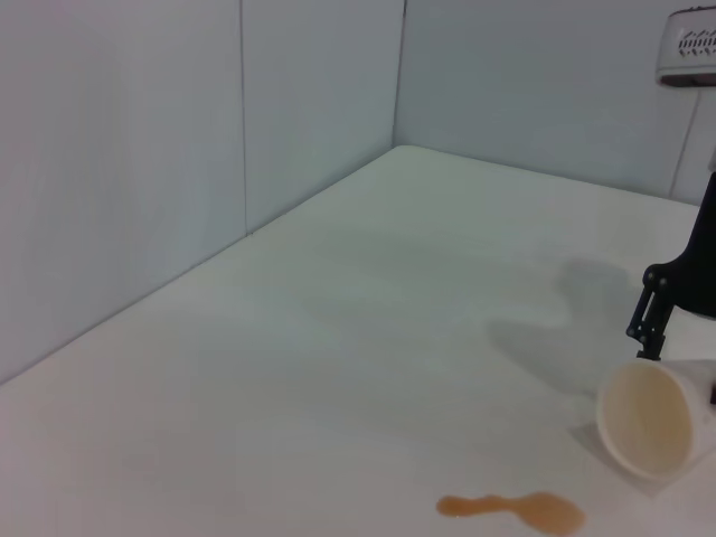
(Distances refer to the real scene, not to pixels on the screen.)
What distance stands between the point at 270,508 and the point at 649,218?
24.65 inches

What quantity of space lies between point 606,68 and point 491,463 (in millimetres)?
597

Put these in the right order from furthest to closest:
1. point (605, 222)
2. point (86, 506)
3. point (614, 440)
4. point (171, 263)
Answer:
point (605, 222) > point (171, 263) > point (614, 440) > point (86, 506)

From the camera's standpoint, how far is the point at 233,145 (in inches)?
25.75

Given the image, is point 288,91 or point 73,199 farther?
point 288,91

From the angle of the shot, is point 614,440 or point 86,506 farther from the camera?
point 614,440

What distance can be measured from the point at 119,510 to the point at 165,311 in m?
0.213

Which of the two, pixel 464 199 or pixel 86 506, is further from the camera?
pixel 464 199

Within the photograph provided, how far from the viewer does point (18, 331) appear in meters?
0.486

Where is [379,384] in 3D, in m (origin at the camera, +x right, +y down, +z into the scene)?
(0.022, 0.085, 0.514)

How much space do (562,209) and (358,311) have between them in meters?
0.364

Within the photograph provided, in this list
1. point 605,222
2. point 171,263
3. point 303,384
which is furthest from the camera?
point 605,222

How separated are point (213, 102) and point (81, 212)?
6.55 inches

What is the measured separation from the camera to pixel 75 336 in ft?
1.760

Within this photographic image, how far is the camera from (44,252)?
48.7 cm

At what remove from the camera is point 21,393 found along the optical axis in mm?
479

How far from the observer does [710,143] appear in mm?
843

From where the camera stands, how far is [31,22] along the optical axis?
430 millimetres

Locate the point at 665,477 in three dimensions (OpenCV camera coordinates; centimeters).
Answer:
(19.3, 12.7, 42.3)

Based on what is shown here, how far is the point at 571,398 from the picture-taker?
0.513 meters

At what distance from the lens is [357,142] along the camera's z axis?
0.901 m

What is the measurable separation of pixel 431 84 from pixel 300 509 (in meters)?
0.697

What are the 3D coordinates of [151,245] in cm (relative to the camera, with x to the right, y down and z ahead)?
(-17.1, -2.2, 58.7)
